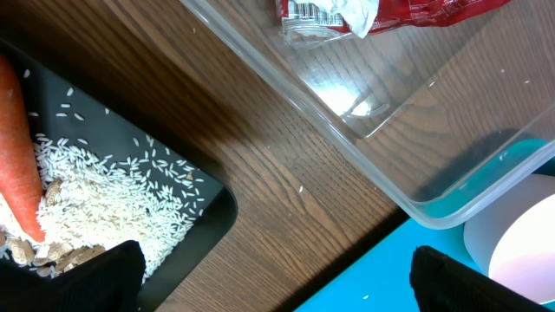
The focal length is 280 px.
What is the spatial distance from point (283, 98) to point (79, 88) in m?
0.127

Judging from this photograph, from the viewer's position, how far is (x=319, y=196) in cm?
23.6

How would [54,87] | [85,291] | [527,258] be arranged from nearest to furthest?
[85,291]
[54,87]
[527,258]

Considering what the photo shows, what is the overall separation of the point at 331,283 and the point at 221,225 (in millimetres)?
137

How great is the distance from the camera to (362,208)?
0.247 m

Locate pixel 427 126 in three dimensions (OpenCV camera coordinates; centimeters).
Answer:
(11.9, -2.5, 22.5)

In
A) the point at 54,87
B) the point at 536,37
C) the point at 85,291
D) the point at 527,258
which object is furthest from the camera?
the point at 527,258

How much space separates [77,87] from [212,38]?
8.5cm

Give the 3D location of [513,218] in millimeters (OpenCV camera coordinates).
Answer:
(182, 48, 216)

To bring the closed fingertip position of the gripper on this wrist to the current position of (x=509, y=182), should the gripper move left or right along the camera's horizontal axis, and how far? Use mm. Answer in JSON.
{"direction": "right", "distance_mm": 110}

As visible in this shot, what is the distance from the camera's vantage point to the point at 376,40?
0.639ft

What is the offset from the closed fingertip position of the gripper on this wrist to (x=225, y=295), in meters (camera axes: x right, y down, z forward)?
(-0.050, 0.096, 0.168)

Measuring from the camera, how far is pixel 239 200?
0.228 m

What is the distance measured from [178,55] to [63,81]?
0.237 ft

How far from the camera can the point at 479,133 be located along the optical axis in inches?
9.25

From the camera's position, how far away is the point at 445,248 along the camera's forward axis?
27.4cm

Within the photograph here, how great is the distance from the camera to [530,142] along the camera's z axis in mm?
235

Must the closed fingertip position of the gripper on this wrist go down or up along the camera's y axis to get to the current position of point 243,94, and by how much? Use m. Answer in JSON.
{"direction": "up", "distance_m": 0.078}

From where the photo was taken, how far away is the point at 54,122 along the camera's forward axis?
0.182 m

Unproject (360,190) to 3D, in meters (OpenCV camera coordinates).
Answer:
(0.069, 0.028, 0.240)

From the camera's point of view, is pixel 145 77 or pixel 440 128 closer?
pixel 145 77

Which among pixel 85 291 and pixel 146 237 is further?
pixel 146 237

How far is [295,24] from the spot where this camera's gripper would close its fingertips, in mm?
125

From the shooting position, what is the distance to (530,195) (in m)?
0.218

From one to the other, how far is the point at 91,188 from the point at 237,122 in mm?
113

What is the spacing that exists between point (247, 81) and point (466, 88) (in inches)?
6.70

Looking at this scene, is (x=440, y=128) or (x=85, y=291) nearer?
(x=85, y=291)
